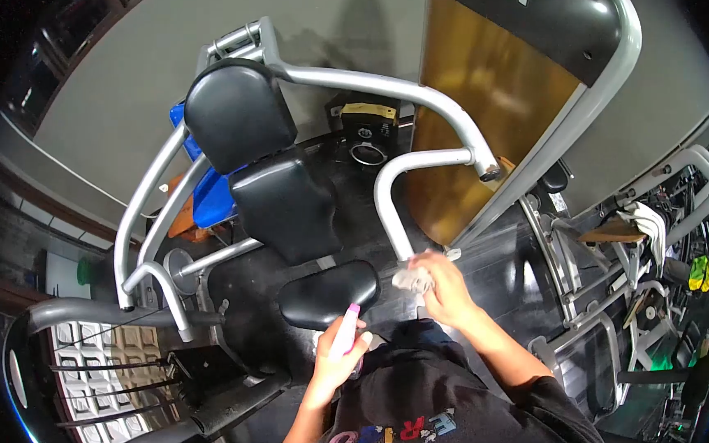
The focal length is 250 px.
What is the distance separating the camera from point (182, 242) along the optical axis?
5.020 ft

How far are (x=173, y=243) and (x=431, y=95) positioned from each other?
5.723 ft

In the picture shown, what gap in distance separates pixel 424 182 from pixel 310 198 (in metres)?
0.516

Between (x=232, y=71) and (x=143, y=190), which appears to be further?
(x=143, y=190)

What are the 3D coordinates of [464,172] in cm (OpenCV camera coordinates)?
(41.6, -19.2, 89.2)

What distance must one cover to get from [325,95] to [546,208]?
1657mm

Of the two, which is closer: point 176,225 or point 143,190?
point 143,190

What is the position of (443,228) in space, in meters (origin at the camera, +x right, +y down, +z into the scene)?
(0.480, 0.032, 1.306)

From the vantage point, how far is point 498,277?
4.311 ft

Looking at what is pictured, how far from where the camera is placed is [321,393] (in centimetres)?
31.9

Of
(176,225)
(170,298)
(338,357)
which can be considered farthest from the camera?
(176,225)

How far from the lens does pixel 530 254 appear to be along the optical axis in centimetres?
135.9

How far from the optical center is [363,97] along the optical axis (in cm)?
125.3

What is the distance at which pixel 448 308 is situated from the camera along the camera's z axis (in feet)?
1.122

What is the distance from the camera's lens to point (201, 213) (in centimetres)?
111.5

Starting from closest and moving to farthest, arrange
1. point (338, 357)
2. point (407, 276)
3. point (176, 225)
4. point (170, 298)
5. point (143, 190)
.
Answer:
point (338, 357) < point (407, 276) < point (170, 298) < point (143, 190) < point (176, 225)

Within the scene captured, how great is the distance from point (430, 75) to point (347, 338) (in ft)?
2.496

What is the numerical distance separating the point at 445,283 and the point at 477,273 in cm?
117.9

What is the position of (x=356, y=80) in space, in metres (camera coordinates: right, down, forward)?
(0.002, -0.327, 0.519)

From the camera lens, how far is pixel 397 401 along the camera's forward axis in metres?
0.264

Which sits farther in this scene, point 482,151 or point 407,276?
point 482,151

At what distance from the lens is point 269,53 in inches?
23.22

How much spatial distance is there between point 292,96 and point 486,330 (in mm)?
1362
